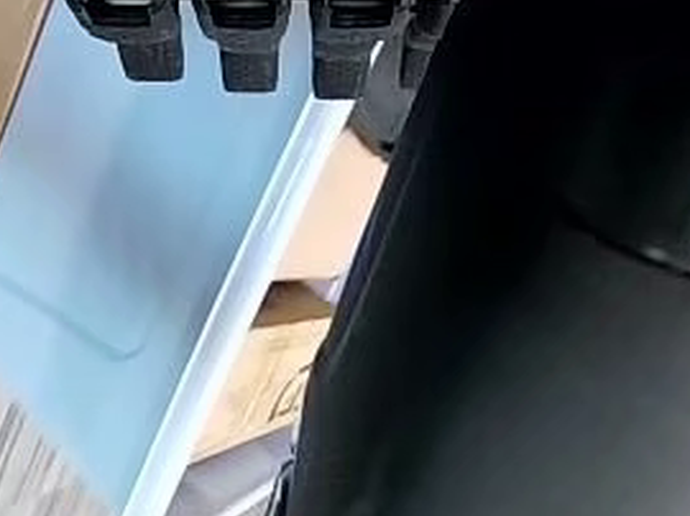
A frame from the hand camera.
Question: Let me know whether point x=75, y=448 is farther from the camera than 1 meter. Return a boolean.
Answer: false

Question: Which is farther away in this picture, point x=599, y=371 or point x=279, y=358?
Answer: point x=279, y=358

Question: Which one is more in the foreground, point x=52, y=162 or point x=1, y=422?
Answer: point x=52, y=162

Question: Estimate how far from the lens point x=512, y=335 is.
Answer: 0.056 meters

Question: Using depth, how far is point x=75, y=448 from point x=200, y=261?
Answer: 0.183 meters

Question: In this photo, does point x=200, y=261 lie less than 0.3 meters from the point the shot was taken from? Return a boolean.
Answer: false

